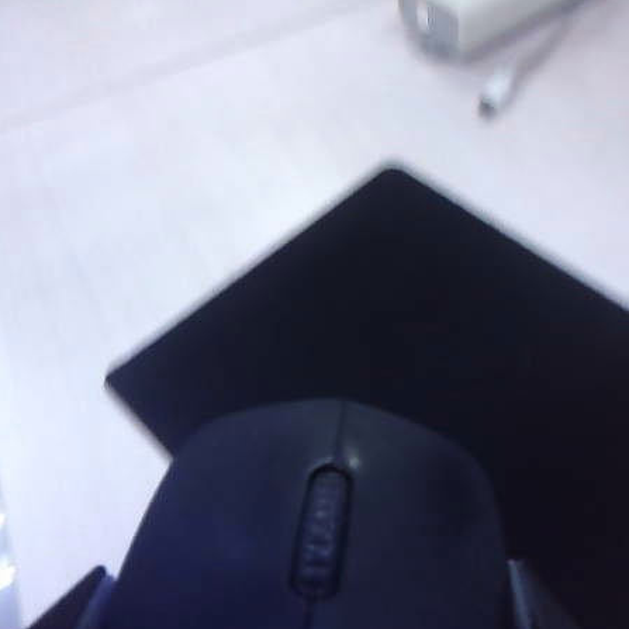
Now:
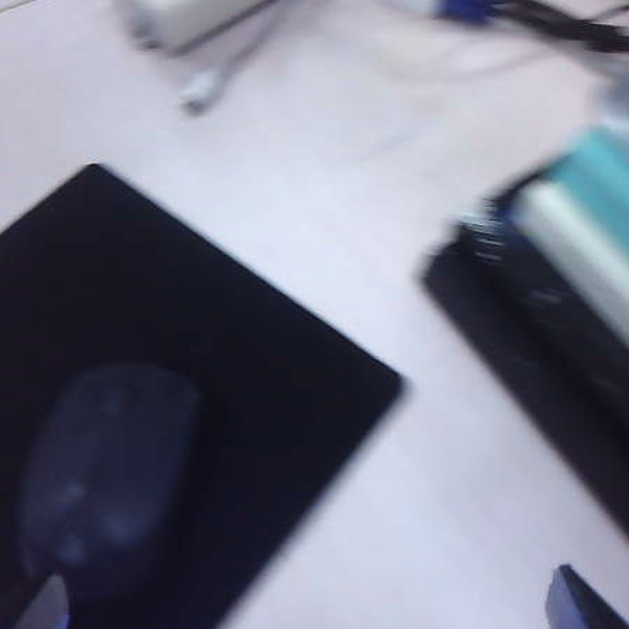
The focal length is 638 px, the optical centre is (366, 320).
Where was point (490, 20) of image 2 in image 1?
out of view
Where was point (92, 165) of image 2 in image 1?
[388, 169]
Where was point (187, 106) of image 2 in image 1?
[481, 110]
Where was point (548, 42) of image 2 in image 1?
out of view
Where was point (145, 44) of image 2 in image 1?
[437, 52]
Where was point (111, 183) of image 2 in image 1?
[410, 182]
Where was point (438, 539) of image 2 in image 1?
out of view
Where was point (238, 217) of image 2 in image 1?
[549, 217]
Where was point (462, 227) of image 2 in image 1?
out of view
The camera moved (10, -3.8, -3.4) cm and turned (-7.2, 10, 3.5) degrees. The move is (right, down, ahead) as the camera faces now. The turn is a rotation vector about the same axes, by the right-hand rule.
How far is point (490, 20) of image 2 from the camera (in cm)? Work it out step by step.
Match in image 1: out of view, so can't triangulate
Depth ≈ 42.2 cm
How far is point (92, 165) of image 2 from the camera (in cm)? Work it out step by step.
Match in image 1: (388, 169)
Lens distortion: small
With the camera's turn undone = (388, 169) rotated by (7.2, -10, -3.5) degrees = (262, 81)
Shift in x = 262 - 92 = 170 px
Pixels from centre = 262 - 366 = -104 px
Depth = (focal length × move right - pixels from centre × move ahead) / shift = (638 × 10 - (-104) × (-3.4)) / 170 = (6380 - 353.6) / 170 = 6026.4 / 170 = 35.4 cm
